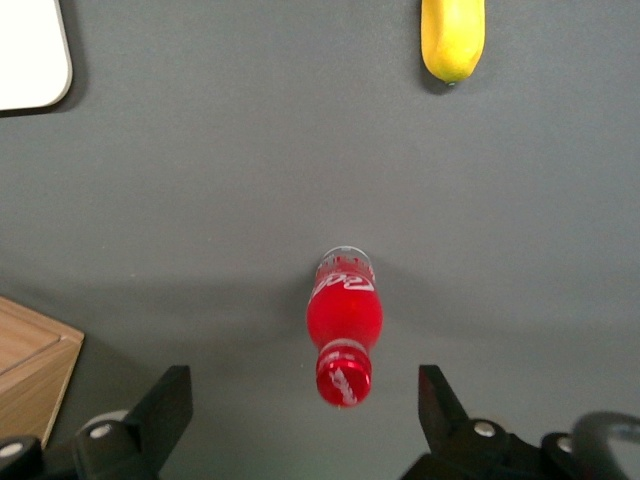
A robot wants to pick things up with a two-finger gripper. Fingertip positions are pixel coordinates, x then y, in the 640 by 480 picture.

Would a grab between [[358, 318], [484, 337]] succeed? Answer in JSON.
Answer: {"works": false, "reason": "slips"}

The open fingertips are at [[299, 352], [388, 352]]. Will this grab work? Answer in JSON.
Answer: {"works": true}

